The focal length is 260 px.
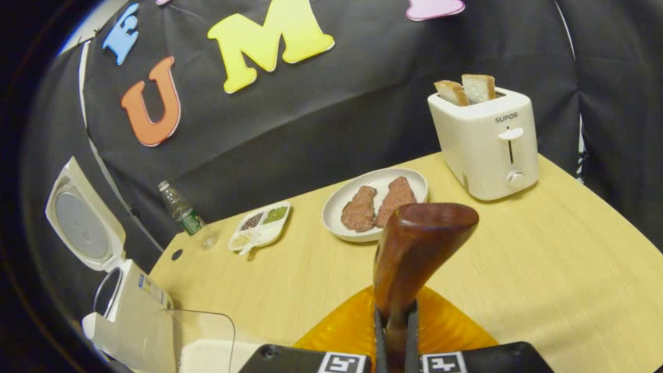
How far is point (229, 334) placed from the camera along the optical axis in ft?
1.025

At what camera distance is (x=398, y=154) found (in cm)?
69.5

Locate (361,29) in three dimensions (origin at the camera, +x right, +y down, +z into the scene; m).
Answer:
(0.052, -0.481, 0.549)

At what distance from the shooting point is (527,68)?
1.609ft

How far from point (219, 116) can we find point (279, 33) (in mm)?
331

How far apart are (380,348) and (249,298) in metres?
0.376

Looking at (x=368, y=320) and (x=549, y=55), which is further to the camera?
(x=549, y=55)

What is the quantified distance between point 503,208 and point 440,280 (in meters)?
0.159

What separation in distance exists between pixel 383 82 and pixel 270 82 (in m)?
0.320

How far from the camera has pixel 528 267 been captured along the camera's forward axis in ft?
0.663

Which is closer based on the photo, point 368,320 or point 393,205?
point 368,320

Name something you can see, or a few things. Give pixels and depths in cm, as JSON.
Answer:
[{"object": "bench", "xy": [557, 276], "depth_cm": 16.9}]

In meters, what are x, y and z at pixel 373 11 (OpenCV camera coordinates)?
(0.076, -0.543, 0.518)

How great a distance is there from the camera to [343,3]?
1.713ft

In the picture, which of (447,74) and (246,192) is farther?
(246,192)

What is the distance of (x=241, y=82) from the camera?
660 millimetres

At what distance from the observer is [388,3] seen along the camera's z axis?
499 millimetres

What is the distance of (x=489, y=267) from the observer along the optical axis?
0.234 meters
